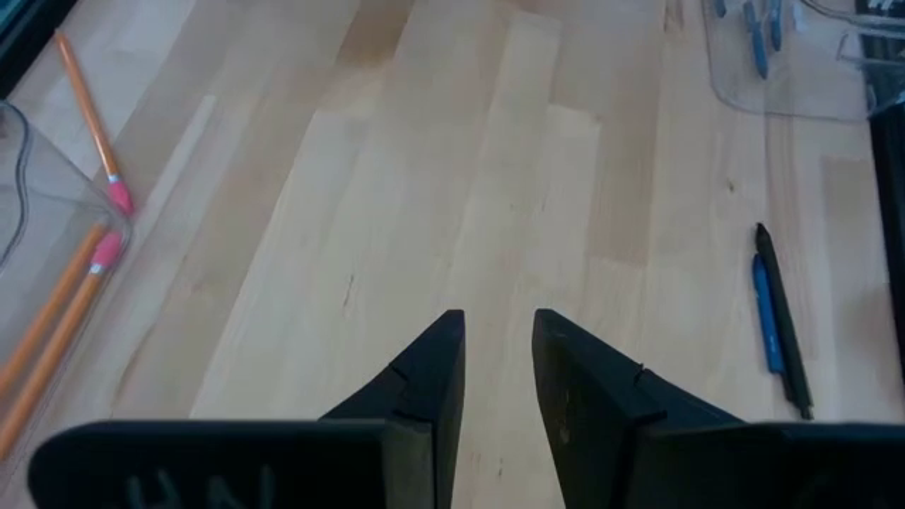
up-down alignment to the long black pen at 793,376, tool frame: down by 12.8 centimetres
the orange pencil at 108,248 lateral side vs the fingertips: left
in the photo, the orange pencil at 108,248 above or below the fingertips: above
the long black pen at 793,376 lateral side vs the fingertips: right
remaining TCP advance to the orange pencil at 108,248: 20.9 centimetres
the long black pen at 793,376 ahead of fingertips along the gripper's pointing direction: 17.1 centimetres
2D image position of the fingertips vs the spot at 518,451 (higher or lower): higher
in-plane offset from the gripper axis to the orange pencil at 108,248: left by 25.9 centimetres, down by 4.7 centimetres
